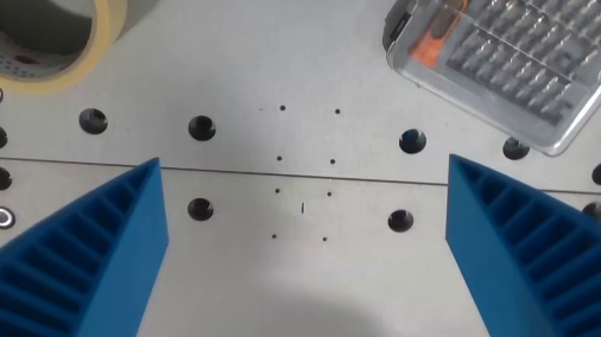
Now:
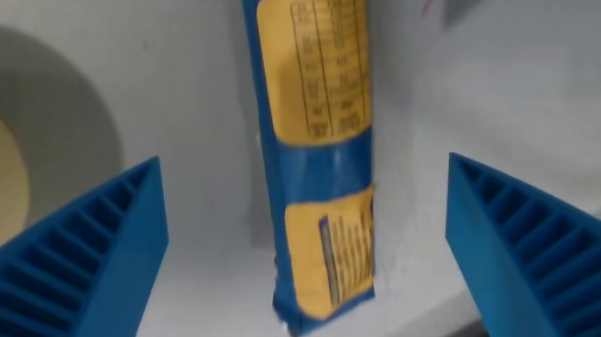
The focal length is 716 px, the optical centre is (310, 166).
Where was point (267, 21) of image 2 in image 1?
out of view
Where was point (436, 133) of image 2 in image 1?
out of view
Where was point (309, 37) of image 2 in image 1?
out of view
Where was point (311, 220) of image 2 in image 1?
out of view
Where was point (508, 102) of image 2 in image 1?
out of view
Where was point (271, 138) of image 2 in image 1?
out of view
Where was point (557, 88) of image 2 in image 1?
out of view
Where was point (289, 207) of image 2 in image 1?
out of view
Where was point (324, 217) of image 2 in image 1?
out of view
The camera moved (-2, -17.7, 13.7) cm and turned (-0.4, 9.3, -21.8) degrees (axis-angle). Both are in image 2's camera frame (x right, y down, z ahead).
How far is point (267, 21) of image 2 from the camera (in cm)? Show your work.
Match in image 1: out of view, so can't triangulate
Estimated depth ≈ 21.8 cm
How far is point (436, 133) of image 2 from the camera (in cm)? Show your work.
Match in image 1: out of view, so can't triangulate
Estimated depth ≈ 26.4 cm
